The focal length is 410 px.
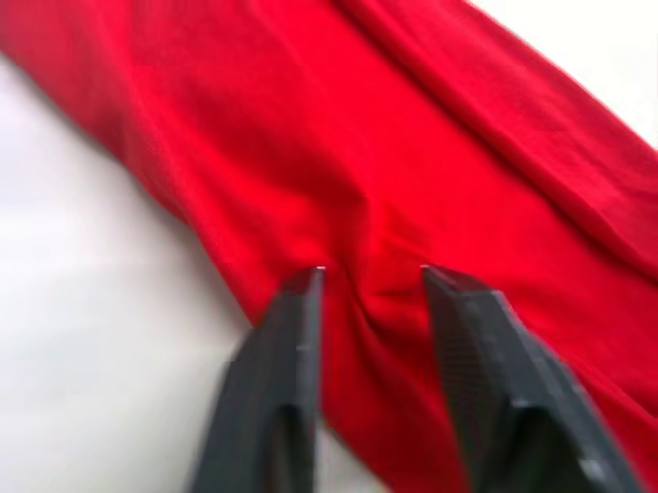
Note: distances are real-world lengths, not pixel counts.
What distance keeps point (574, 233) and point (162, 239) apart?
5.27 inches

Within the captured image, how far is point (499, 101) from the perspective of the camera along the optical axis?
155 mm

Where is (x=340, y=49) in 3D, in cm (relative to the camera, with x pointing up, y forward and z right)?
(7.4, 15.2, 0.4)

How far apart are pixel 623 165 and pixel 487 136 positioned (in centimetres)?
5.3

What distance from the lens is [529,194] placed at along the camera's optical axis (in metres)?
0.143

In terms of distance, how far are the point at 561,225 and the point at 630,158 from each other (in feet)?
0.147

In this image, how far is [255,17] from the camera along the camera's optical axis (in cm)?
13.3

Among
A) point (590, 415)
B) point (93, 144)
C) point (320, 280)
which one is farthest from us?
point (93, 144)

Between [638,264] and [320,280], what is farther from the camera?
[638,264]

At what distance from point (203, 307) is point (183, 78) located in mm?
68

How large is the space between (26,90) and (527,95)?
0.581 ft

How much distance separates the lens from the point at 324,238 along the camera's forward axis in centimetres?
10.9

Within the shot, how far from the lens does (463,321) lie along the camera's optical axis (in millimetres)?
70

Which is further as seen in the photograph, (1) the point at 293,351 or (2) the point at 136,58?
(2) the point at 136,58

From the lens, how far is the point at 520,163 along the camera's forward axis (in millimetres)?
144

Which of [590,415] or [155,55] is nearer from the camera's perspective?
[590,415]

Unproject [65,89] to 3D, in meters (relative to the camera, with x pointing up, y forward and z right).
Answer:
(0.046, 0.118, -0.078)

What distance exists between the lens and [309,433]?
0.063 m

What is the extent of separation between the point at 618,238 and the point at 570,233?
0.048ft

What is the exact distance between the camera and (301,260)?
0.103 metres

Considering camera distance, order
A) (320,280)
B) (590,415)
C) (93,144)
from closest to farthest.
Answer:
1. (590,415)
2. (320,280)
3. (93,144)

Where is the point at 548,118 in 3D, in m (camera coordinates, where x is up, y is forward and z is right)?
(0.049, 0.156, 0.085)

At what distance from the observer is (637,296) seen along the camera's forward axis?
130 mm
